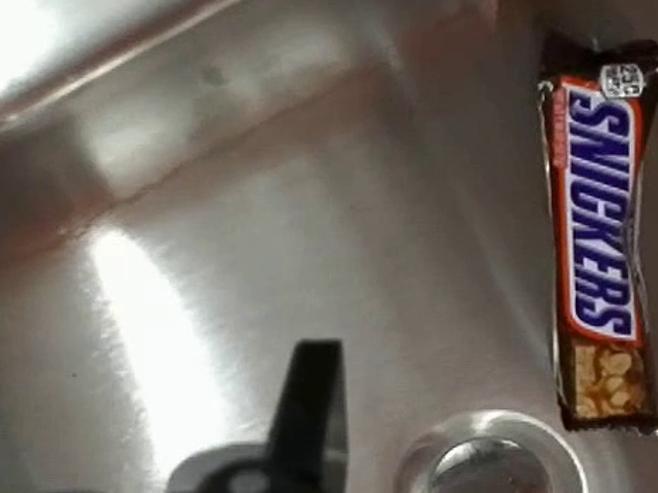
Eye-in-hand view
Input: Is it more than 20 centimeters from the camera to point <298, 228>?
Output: Yes.
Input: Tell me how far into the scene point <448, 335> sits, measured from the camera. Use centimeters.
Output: 34.2 centimeters.
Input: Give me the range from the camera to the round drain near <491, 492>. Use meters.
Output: I'd say 0.354 meters.
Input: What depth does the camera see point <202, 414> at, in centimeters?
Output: Roughly 36.1 centimeters.
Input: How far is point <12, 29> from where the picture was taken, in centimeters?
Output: It's roughly 22.2 centimeters from the lens.
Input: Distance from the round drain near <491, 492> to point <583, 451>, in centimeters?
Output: The distance is about 3.5 centimeters.
